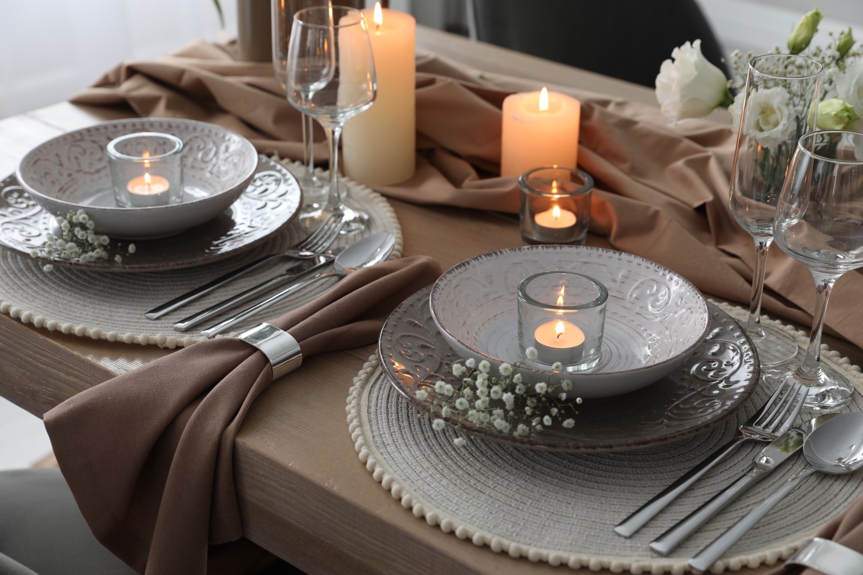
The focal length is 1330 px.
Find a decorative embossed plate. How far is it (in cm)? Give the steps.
Pixel: (595, 417)
Endpoints: (381, 363), (746, 399)
Span in the image = sqrt((746 - 381)^2 + (399 - 363)^2) = 367 px
Actual span ≈ 24.7 cm
Depth = focal length * actual span / span in the image = 1330 * 24.7 / 367 = 89.5 cm
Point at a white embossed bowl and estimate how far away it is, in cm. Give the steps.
Pixel: (629, 323)
Endpoints: (430, 297), (707, 327)
Span in the image = sqrt((707 - 430)^2 + (327 - 297)^2) = 279 px
Actual span ≈ 20.2 cm
Depth = focal length * actual span / span in the image = 1330 * 20.2 / 279 = 96.3 cm
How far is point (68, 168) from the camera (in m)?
1.17
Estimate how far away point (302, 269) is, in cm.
108.1
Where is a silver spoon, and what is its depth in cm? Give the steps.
Pixel: (341, 270)
Endpoints: (201, 333), (395, 237)
Span in the image = sqrt((395 - 201)^2 + (333 - 237)^2) = 216 px
Actual span ≈ 17.8 cm
Depth = focal length * actual span / span in the image = 1330 * 17.8 / 216 = 109.6 cm
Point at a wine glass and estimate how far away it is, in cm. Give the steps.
Pixel: (767, 171)
Endpoints: (762, 365), (778, 54)
Span in the image = sqrt((778 - 762)^2 + (365 - 54)^2) = 311 px
Actual span ≈ 22.1 cm
Depth = focal length * actual span / span in the image = 1330 * 22.1 / 311 = 94.5 cm
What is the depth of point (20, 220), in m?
1.11
